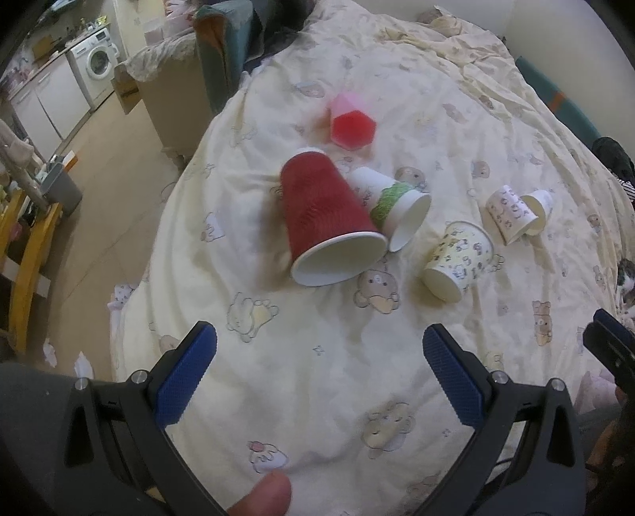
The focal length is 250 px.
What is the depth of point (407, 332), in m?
0.22
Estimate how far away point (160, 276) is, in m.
0.21
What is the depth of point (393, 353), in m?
0.21
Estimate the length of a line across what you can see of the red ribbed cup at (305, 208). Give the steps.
Actual size: about 12.9 cm
Opposite edges: (280, 171), (352, 277)
Size in pixels = sqrt((352 - 280)^2 + (277 - 171)^2) = 128 px
